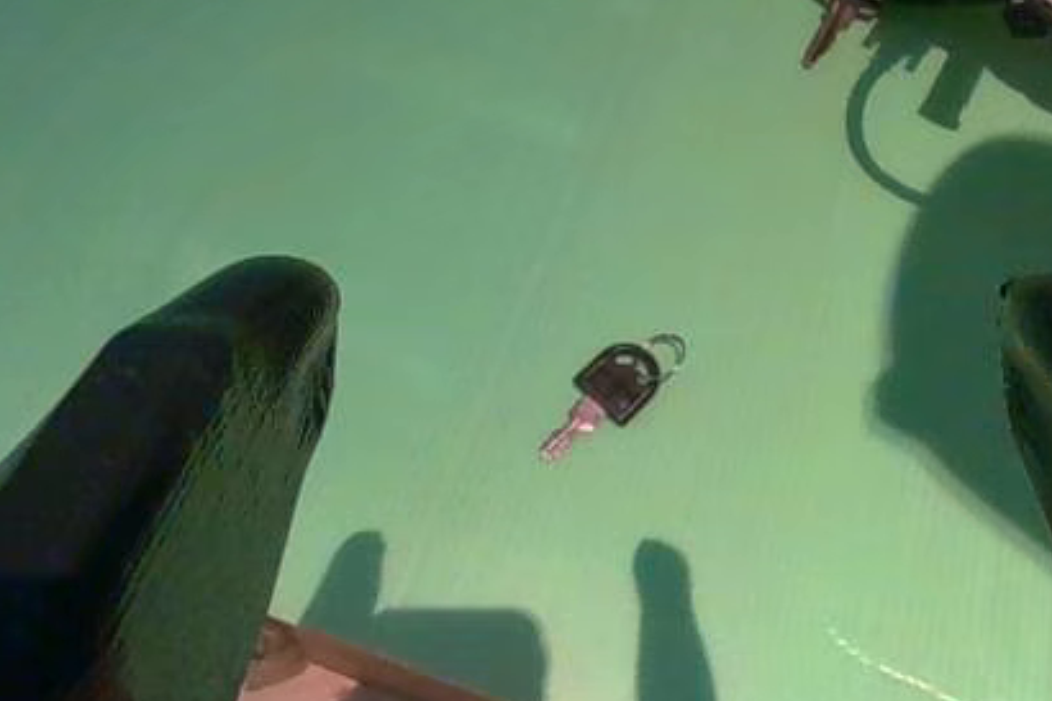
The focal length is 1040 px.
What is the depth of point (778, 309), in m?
0.323
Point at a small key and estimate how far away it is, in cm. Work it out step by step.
Position in the image: (627, 376)
Endpoints: (581, 370), (630, 419)
Size in the image = √((630 − 581)² + (419 − 370)²) = 69 px
Physical size ≈ 2.1 cm
Distance from the camera = focal length × physical size / size in the image = 1040 × 2.1 / 69 = 31.7 cm
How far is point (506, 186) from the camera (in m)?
0.352
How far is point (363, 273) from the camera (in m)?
0.334
